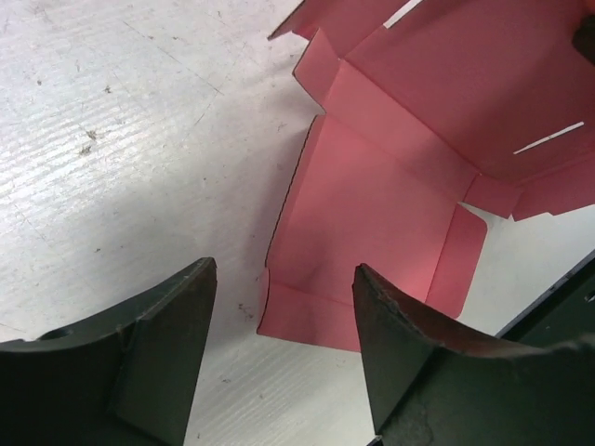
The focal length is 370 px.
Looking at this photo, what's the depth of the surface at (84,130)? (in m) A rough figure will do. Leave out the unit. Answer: 0.14
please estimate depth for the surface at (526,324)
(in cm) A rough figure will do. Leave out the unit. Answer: 27
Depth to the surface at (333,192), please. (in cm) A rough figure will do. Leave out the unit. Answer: 19
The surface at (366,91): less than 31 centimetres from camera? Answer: Yep.
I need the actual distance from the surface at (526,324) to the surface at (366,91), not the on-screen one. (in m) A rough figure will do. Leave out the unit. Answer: 0.21
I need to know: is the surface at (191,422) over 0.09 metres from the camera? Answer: Yep.
